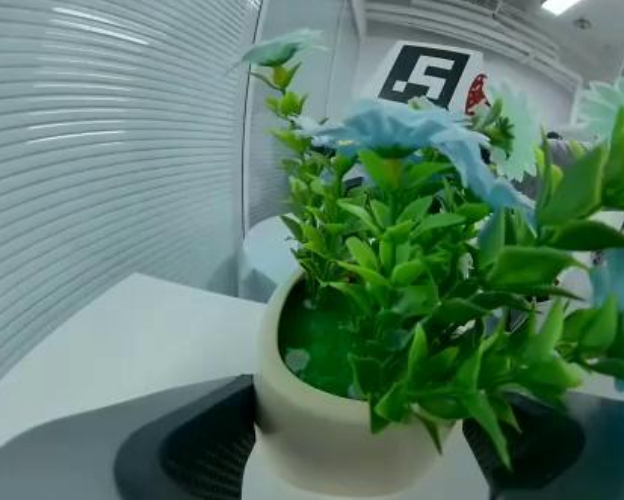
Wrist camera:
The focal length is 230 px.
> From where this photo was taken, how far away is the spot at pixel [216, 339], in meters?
The camera is 0.287 m from the spot at pixel [216, 339].
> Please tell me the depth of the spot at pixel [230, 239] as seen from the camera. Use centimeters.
That's 87.1 cm.
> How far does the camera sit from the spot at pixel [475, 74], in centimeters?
Estimated at 10.5 cm.
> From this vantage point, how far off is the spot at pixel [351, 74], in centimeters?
About 219.3 cm from the camera.
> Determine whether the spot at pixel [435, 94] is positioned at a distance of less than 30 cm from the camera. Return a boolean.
True
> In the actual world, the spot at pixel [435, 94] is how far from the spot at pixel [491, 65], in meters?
Straight line: 3.647 m.
